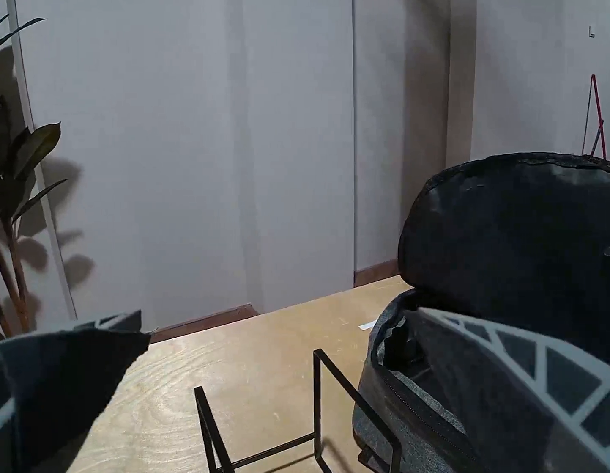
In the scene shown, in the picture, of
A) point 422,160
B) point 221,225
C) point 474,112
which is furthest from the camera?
point 422,160

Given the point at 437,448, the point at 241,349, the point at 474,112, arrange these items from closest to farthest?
the point at 437,448 < the point at 241,349 < the point at 474,112

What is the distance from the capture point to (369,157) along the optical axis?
84.88 inches

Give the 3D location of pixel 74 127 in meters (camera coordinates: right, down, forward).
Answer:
(-0.874, -0.403, 1.453)

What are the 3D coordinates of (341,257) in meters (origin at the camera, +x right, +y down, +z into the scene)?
(0.183, 0.104, 2.037)

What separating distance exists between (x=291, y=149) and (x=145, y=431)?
4.595 ft

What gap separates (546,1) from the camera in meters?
2.18

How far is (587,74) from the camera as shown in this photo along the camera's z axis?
2.94 meters

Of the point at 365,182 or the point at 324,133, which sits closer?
the point at 324,133

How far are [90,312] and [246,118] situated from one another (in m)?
1.07

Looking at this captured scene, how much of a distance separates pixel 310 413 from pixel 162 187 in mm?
1418

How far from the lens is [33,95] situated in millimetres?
1347

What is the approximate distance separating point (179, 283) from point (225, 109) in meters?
0.81

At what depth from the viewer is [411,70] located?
2106 mm

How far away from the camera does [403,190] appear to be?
7.676 feet

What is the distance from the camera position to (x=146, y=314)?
6.060ft

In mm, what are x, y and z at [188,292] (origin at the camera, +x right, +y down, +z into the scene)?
(-541, 270, 1913)

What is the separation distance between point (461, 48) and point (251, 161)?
1342 mm

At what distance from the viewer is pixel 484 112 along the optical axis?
218.6 centimetres

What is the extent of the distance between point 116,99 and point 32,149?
16.56 inches

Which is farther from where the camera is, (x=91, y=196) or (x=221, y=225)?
(x=221, y=225)

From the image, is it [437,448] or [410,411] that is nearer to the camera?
[437,448]

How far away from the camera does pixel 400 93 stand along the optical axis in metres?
2.12
